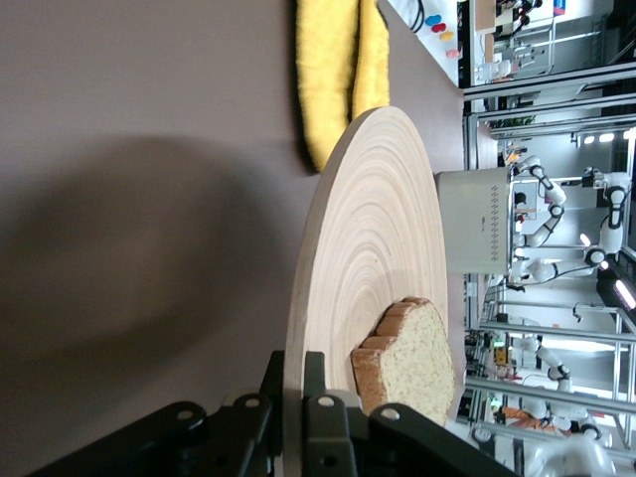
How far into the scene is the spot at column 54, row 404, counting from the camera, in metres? ~0.170 metres.
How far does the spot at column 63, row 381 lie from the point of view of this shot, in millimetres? ~174 millimetres.
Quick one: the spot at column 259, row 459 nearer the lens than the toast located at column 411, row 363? Yes.
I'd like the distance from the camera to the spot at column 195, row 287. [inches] ~9.7 inches.
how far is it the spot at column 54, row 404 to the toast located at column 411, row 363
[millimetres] ~217 millimetres.
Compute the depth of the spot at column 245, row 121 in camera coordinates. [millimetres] ~293 millimetres.
